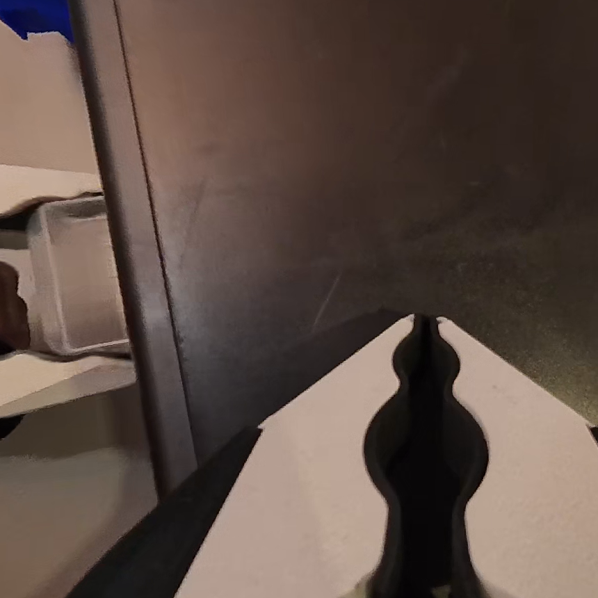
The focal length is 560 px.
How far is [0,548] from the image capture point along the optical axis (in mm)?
377

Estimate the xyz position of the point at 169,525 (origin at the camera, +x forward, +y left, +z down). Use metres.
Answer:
(0.081, 0.017, 0.032)

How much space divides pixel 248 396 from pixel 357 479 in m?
0.075

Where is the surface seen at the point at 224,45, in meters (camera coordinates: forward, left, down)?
(0.171, 0.016, -0.065)

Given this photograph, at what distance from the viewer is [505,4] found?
0.163m

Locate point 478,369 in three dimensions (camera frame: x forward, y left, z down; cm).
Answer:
(10.5, -3.6, 1.4)

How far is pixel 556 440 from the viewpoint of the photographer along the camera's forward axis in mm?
83

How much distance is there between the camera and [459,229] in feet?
0.506

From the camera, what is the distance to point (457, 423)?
0.098 metres

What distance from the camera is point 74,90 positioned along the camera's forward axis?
41.7cm

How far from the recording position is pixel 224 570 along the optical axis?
0.071 metres

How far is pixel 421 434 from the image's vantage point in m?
0.146

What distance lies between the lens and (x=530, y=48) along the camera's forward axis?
160mm
